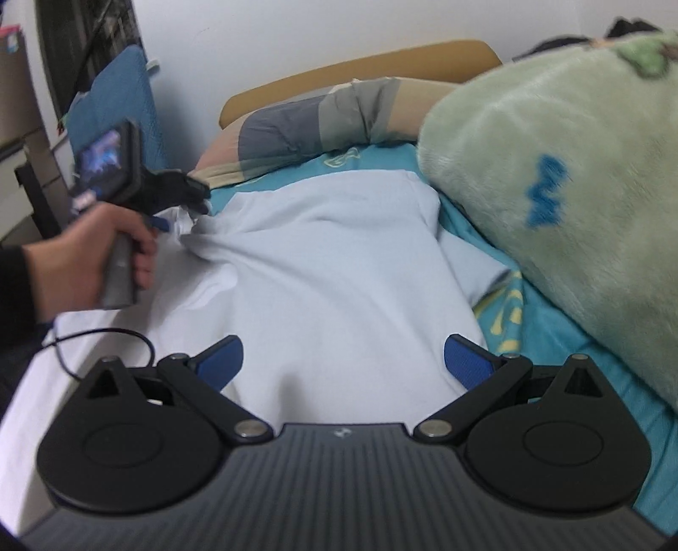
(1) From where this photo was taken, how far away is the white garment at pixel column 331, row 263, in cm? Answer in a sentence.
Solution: The white garment at pixel column 331, row 263 has a depth from the camera of 24.1cm.
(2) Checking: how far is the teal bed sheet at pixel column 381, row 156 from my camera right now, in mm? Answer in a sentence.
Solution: The teal bed sheet at pixel column 381, row 156 sits 477mm from the camera.
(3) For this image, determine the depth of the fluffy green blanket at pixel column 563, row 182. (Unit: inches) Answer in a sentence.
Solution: The distance from the camera to the fluffy green blanket at pixel column 563, row 182 is 6.2in.
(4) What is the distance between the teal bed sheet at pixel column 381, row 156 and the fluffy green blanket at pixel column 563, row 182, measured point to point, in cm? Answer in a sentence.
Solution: The distance from the teal bed sheet at pixel column 381, row 156 to the fluffy green blanket at pixel column 563, row 182 is 35.0cm.
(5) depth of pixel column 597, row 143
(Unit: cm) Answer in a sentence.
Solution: Pixel column 597, row 143 appears at a camera distance of 13.4cm.
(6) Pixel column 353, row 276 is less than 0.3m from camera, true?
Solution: Yes
